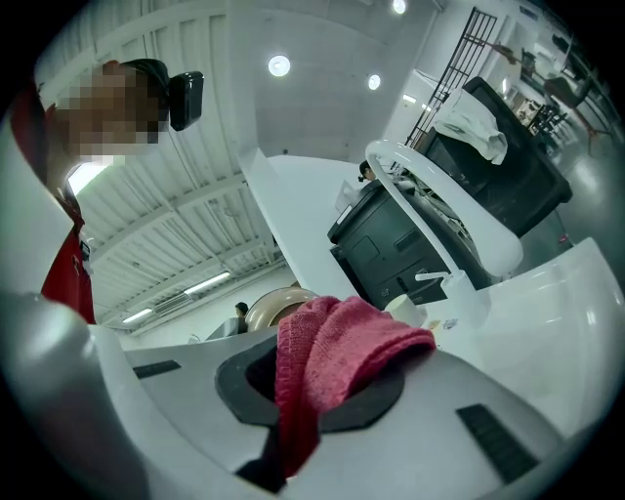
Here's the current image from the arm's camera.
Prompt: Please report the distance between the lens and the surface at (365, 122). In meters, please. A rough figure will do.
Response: 3.8

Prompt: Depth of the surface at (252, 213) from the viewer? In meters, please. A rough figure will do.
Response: 2.7

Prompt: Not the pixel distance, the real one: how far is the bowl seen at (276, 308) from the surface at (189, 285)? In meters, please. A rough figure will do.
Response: 4.5

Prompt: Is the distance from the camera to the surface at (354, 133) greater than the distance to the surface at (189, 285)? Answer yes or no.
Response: yes

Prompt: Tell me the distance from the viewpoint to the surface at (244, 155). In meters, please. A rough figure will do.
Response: 1.3

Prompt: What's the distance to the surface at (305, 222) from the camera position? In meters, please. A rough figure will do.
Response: 1.0

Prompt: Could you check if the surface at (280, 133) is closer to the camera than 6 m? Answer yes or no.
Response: yes

